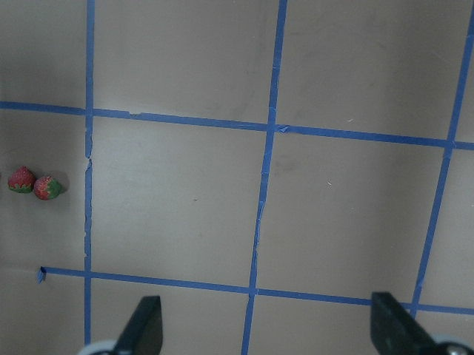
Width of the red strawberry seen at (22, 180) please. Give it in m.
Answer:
That'd be about 0.033 meters.
